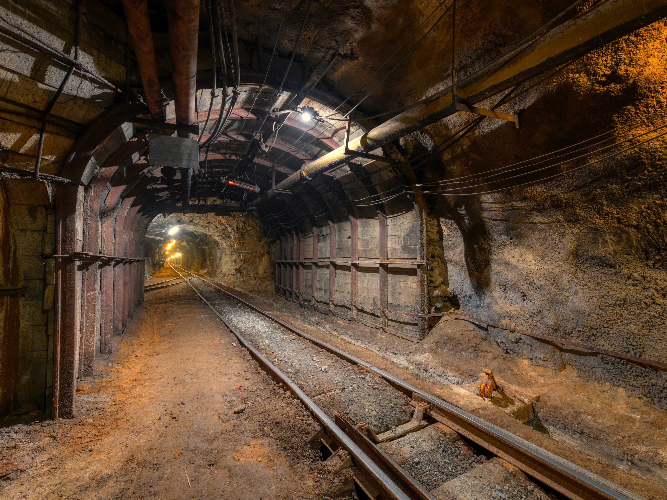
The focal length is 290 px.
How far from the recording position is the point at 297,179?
9.06m

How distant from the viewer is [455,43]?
535 cm

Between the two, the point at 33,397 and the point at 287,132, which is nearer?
the point at 33,397

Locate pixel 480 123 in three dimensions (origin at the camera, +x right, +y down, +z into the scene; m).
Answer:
(2.84, -2.44, 5.61)

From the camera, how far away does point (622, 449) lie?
3694 mm

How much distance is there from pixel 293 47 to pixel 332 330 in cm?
765

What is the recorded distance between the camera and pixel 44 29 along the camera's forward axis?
11.4ft

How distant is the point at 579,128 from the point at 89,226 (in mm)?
8388

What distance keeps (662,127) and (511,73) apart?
6.52 ft

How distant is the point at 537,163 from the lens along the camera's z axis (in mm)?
4976

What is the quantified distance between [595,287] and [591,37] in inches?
140

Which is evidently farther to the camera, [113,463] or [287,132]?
[287,132]

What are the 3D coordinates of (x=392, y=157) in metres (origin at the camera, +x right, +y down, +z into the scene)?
(1.43, -2.24, 7.05)

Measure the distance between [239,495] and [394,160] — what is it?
6648 mm

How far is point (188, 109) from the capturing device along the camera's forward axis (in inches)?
188

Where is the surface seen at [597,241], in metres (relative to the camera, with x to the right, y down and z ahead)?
(4.17, -0.14, 4.56)

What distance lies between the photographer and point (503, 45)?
4896 mm

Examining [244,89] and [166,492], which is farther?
[244,89]

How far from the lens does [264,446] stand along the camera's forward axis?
3586mm

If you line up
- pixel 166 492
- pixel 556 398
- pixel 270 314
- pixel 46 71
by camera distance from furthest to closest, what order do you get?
pixel 270 314 → pixel 556 398 → pixel 46 71 → pixel 166 492

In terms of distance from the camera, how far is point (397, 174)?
724cm

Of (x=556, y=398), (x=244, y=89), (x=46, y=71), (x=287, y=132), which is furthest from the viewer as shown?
(x=287, y=132)

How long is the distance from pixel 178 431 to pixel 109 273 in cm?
485
